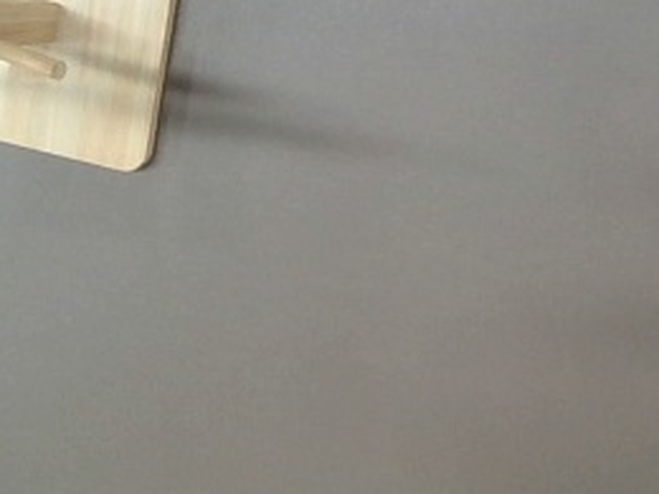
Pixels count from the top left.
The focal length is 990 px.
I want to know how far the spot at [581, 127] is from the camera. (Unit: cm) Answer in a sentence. The spot at [581, 127] appears at a camera distance of 61 centimetres.
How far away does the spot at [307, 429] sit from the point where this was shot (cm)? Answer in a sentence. The distance from the camera to the spot at [307, 429] is 70 centimetres.
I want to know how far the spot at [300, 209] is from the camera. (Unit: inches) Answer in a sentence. The estimated depth of the spot at [300, 209] from the camera is 26 inches.
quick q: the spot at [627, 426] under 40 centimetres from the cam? no
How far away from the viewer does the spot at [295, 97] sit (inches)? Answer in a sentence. The distance from the camera to the spot at [295, 97] is 26 inches.
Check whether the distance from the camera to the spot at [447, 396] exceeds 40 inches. no
